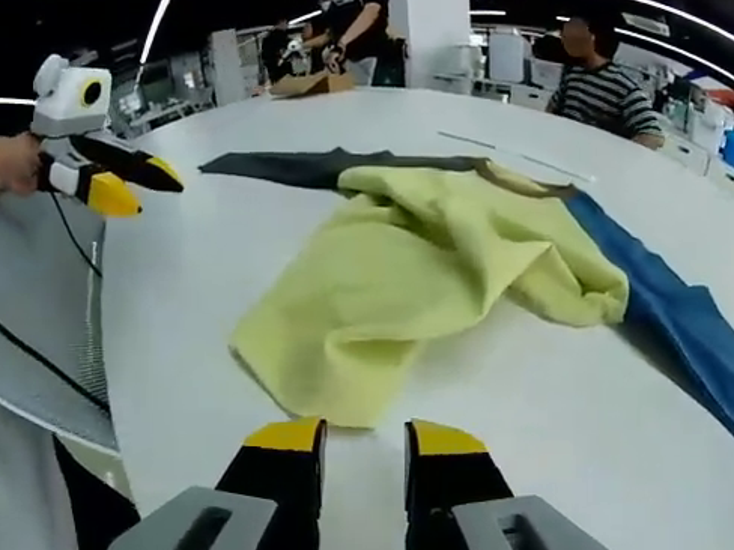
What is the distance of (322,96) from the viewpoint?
3.561ft

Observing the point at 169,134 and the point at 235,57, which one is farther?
the point at 235,57

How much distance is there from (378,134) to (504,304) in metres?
0.457

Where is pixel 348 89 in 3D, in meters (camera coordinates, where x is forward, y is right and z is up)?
(1.238, -0.079, 0.825)

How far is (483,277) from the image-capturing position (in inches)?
6.27

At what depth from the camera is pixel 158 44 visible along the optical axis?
3.505 m

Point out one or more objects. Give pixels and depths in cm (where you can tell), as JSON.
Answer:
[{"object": "blue sleeve", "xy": [698, 347]}, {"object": "grey sleeve", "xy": [301, 164], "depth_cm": 40.6}]

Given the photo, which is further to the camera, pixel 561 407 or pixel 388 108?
pixel 388 108

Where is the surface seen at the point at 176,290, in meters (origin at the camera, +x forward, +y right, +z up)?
(0.224, -0.154, -0.014)

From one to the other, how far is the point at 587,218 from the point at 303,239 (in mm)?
279

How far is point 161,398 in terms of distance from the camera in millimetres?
147

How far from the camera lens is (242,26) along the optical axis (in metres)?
4.019

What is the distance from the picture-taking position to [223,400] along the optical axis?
0.147m

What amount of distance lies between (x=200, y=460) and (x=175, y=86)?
20.395 feet

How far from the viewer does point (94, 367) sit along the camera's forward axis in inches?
6.75

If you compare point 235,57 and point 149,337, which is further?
point 235,57

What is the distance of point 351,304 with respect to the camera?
175mm

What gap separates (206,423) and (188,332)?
7.3 centimetres
